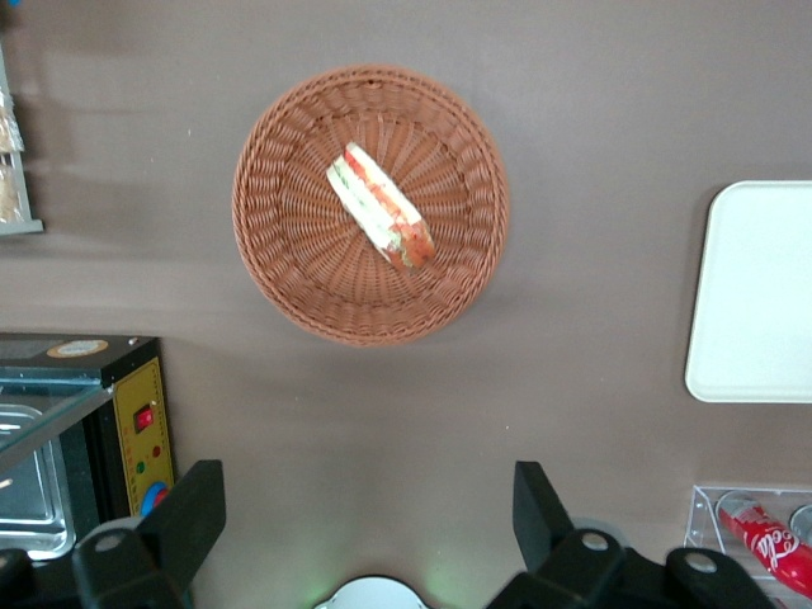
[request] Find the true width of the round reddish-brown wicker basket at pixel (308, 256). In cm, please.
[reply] 29.1 cm
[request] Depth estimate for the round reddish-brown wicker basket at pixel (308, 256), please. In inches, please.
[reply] 22.7 in
